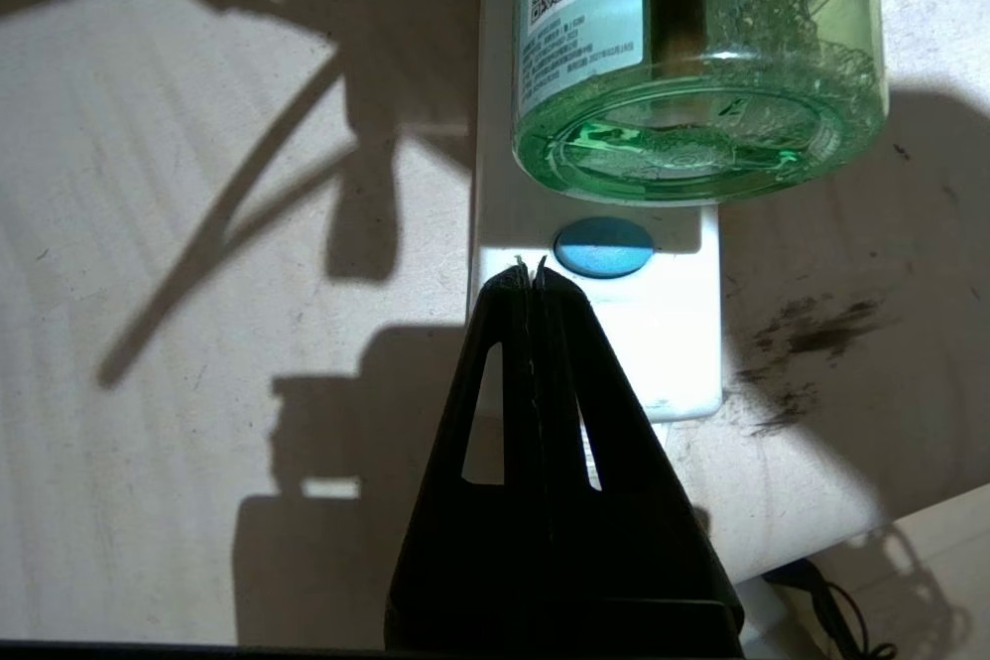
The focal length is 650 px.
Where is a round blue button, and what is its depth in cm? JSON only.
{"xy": [604, 247], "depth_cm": 14.4}
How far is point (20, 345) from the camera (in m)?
0.17
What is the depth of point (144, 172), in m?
0.17
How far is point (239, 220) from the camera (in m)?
0.17
